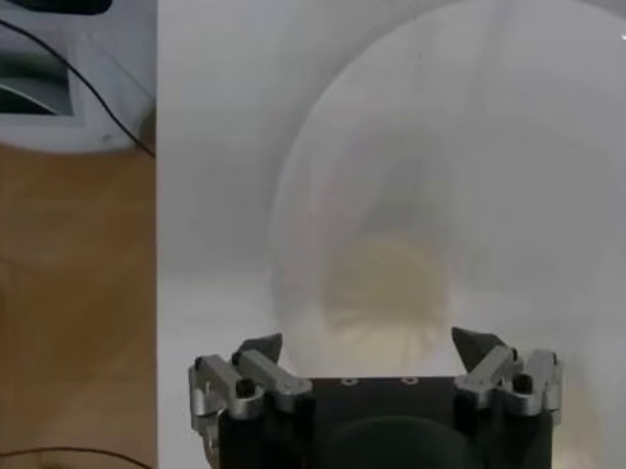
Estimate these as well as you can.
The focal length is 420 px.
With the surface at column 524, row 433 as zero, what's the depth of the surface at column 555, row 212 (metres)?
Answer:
0.135 m
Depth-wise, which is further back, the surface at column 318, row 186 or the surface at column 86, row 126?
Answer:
the surface at column 86, row 126
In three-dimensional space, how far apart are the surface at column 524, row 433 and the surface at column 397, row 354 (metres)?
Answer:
0.137 m
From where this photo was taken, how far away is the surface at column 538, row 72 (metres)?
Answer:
0.255 m
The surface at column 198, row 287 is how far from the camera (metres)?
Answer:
0.273 m
